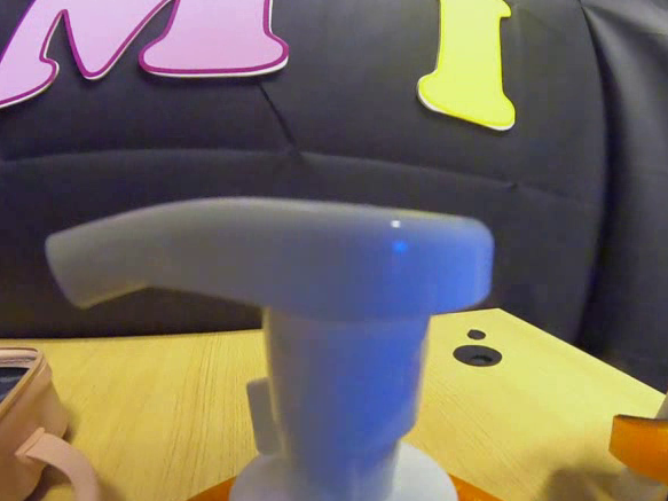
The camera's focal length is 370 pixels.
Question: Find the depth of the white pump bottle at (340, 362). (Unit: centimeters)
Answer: 5.2 cm

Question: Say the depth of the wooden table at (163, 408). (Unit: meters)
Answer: 0.269 m

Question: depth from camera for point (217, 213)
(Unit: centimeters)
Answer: 4.8 cm

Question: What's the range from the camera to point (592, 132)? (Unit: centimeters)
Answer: 49.8 cm

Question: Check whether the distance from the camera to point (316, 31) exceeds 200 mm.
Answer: Yes

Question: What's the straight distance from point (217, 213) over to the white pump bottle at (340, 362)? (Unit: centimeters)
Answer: 3.0 cm

